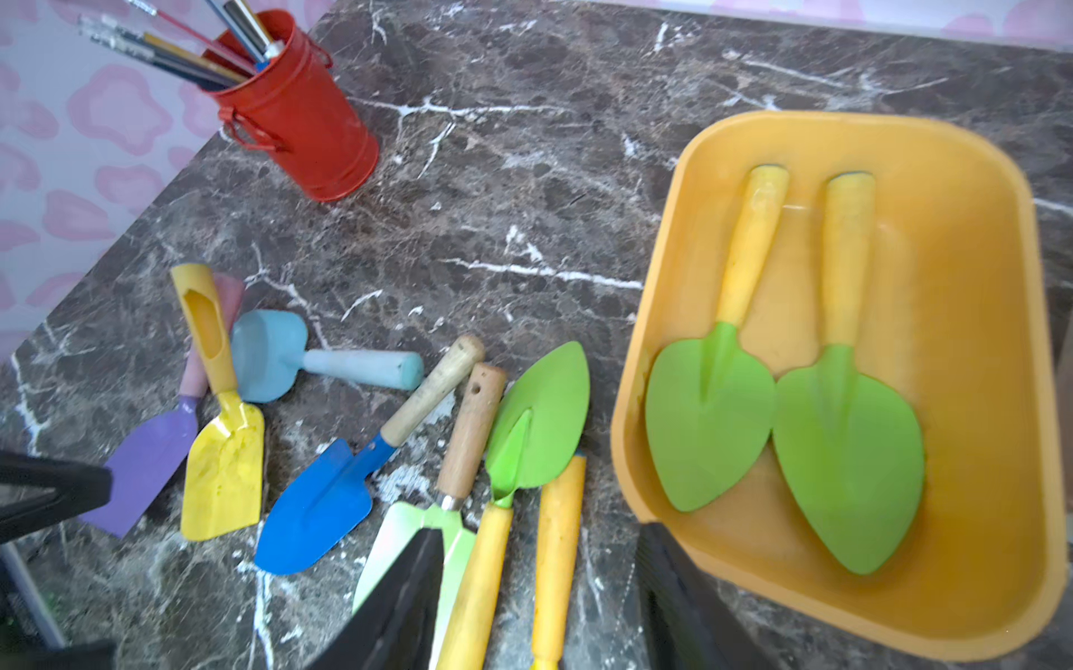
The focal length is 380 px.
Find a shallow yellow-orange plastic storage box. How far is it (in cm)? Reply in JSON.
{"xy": [963, 596], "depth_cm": 14.7}
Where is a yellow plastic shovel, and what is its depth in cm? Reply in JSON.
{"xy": [225, 462], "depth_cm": 30.1}
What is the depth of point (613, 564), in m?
0.221
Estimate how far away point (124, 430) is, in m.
0.337
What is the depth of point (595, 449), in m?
0.246
